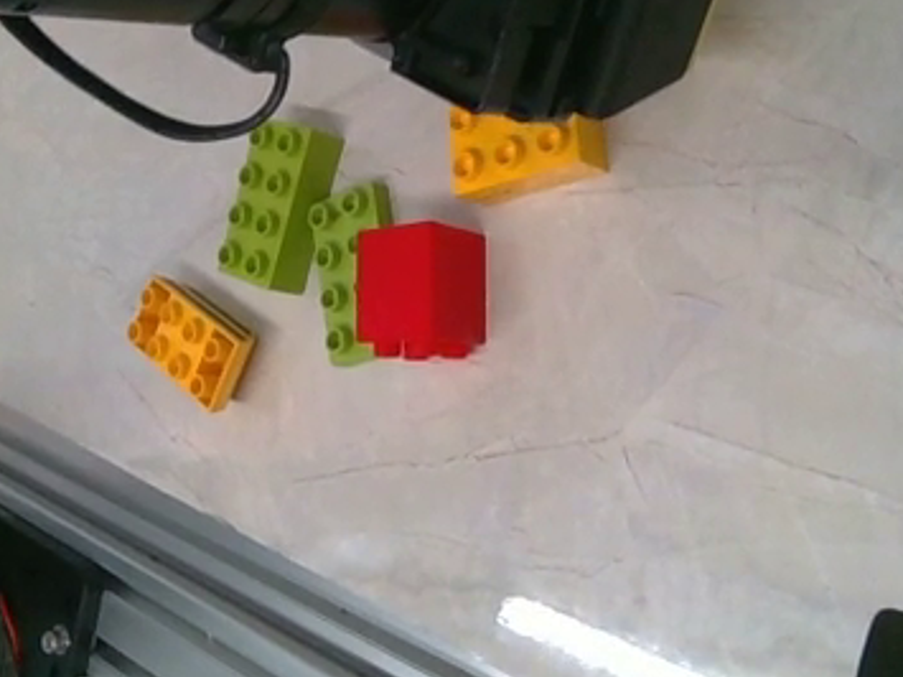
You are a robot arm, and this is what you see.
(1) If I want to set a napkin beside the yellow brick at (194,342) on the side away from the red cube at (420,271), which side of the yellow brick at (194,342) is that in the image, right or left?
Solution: left
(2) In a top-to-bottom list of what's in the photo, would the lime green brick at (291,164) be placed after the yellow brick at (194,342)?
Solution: no
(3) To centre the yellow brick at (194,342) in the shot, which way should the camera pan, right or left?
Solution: left
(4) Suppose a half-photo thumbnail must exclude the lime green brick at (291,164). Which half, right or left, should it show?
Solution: right
